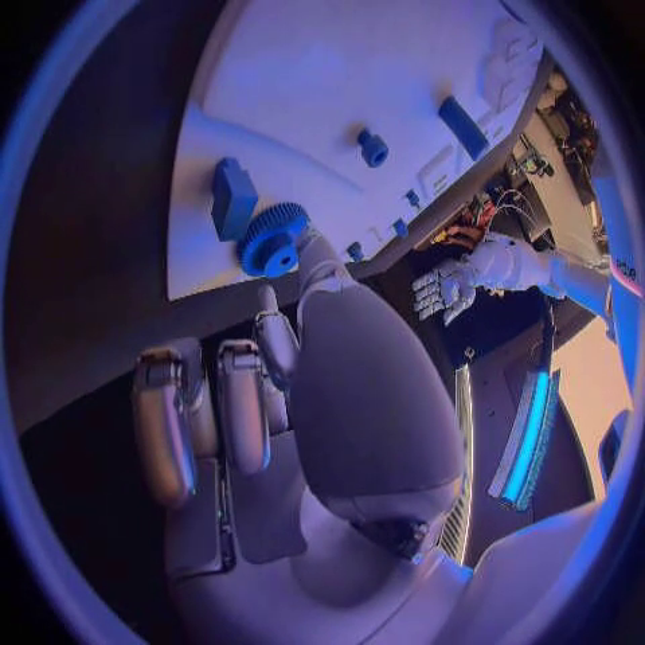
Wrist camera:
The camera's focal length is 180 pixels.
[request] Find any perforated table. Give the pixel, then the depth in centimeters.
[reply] I can't find the perforated table in this picture.
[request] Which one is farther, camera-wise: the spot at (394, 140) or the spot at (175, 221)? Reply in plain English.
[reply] Farther: the spot at (394, 140)
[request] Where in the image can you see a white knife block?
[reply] This photo doesn't show any white knife block.
